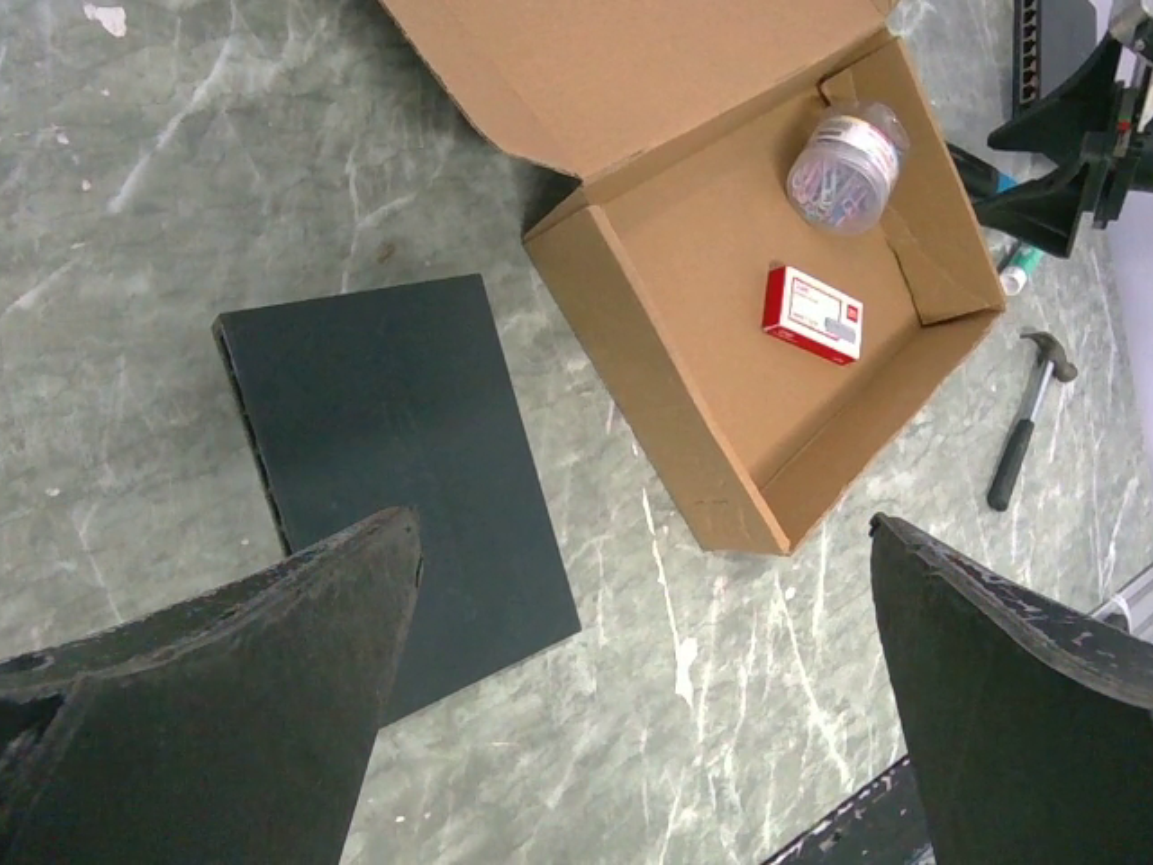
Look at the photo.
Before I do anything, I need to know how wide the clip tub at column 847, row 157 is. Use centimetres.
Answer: Close to 5.7 cm.
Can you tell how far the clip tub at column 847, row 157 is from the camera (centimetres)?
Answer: Depth: 43.3 cm.
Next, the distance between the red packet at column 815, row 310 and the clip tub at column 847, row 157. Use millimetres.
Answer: It's about 87 mm.
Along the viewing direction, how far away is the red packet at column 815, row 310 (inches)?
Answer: The camera is 18.0 in from the red packet at column 815, row 310.
